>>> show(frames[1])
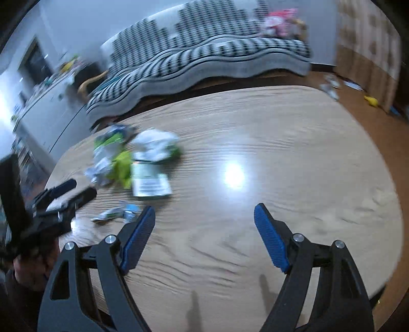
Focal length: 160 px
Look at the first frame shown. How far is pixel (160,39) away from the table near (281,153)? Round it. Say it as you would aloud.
one hundred thirty-seven centimetres

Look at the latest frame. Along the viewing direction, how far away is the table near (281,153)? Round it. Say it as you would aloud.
twenty-four centimetres

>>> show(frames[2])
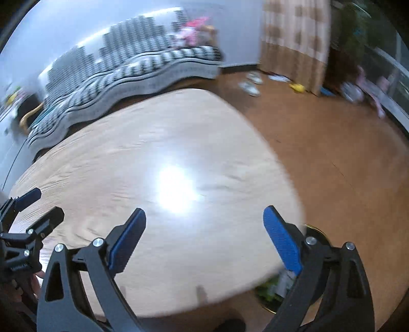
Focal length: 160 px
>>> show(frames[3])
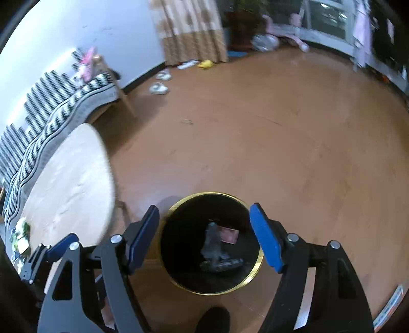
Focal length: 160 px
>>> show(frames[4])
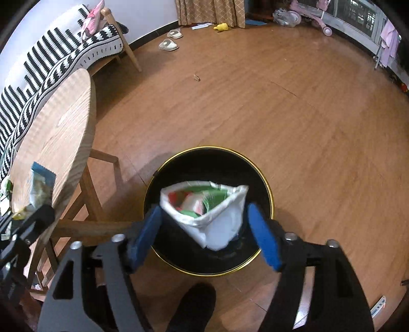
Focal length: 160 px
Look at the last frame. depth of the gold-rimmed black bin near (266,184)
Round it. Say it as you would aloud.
twenty-six centimetres

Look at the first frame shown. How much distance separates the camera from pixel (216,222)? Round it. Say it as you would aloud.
twenty centimetres

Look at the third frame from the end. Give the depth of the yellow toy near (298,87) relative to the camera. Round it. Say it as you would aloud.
one hundred twenty-five centimetres

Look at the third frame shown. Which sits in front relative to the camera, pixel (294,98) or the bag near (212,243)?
the bag near (212,243)

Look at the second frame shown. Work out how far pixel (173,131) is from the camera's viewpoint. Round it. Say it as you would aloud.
thirty-one centimetres

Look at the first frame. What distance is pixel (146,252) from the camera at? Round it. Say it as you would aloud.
twenty centimetres

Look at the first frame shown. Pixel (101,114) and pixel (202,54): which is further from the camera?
pixel (101,114)

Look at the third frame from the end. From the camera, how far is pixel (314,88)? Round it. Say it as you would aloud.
one hundred nineteen centimetres

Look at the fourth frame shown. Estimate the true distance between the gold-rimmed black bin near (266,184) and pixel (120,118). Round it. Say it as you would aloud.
eighty-four centimetres

